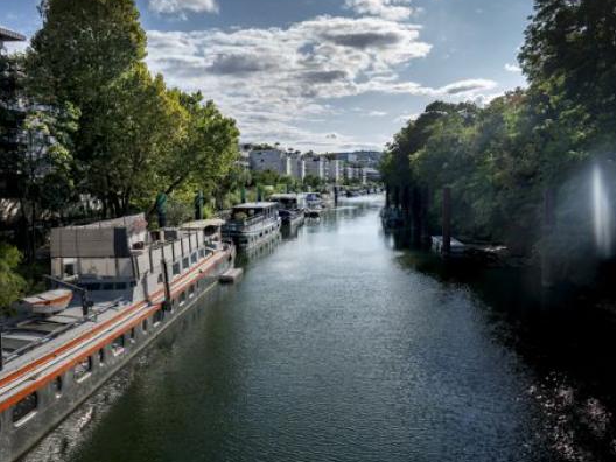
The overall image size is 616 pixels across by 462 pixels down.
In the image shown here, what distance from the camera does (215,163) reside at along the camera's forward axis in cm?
5608

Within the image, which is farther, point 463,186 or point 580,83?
point 463,186

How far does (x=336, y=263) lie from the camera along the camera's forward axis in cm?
5944

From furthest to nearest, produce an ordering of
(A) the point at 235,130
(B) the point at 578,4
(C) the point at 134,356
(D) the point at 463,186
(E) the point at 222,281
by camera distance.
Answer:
(D) the point at 463,186, (A) the point at 235,130, (E) the point at 222,281, (B) the point at 578,4, (C) the point at 134,356

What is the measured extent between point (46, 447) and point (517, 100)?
67.7 meters

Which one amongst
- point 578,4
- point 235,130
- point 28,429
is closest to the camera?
point 28,429

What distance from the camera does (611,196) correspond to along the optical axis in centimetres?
3823

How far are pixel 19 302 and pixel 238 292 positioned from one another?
882 inches

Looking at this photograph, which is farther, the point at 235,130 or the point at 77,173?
the point at 235,130

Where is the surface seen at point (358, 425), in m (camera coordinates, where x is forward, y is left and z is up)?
(20.90, -2.06, -7.93)

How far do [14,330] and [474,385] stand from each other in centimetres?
2133

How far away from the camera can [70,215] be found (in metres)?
54.8

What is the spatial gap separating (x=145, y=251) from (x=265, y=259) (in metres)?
31.2

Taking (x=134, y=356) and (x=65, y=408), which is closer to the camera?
(x=65, y=408)

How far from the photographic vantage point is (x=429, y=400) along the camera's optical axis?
23.2 m

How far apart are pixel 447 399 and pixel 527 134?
3527 centimetres

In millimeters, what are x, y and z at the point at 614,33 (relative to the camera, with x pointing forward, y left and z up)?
(35460, -21027, 13592)

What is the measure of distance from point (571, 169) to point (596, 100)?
538cm

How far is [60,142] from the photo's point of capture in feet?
125

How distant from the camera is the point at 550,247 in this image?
4257cm

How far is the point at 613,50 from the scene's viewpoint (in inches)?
1408

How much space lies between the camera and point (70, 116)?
38671 mm

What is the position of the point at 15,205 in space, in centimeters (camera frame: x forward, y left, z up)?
(4926, 2871, 246)
